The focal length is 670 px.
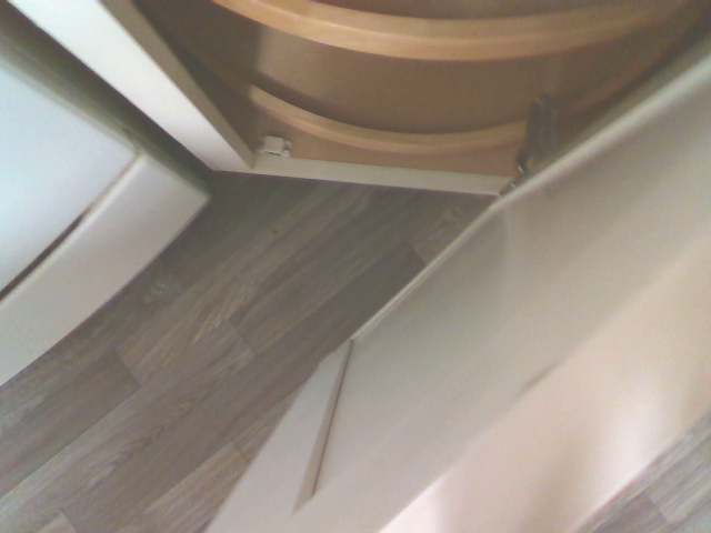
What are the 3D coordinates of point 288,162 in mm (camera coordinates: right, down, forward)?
(-83, -120, 818)

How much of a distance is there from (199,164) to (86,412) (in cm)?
36.1

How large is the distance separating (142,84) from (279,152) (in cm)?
32.2

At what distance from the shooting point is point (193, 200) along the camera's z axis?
77.8 cm

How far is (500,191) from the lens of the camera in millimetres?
820

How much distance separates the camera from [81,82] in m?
0.543

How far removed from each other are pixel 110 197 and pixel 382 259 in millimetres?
392

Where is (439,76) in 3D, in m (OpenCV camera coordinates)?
(0.091, -0.204, 0.746)

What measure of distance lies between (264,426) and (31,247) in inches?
16.73

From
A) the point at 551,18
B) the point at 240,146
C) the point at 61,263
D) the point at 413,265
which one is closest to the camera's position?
the point at 551,18

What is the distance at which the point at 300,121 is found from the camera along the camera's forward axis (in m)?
0.752

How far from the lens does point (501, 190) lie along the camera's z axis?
32.21 inches

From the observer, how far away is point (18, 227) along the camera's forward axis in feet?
1.751

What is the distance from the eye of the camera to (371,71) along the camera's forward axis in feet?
2.501

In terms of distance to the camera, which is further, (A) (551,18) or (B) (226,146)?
(B) (226,146)

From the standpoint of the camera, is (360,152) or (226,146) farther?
(360,152)

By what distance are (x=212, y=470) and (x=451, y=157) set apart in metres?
0.511

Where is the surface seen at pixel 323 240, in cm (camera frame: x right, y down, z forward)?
(-4.4, -2.7, 90.1)

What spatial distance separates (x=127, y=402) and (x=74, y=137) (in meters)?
0.498

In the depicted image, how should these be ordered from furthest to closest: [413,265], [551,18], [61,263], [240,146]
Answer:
[413,265] → [240,146] → [61,263] → [551,18]

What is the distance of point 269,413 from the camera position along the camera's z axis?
2.944ft

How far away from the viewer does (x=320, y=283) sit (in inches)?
35.44

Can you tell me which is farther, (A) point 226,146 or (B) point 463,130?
(B) point 463,130
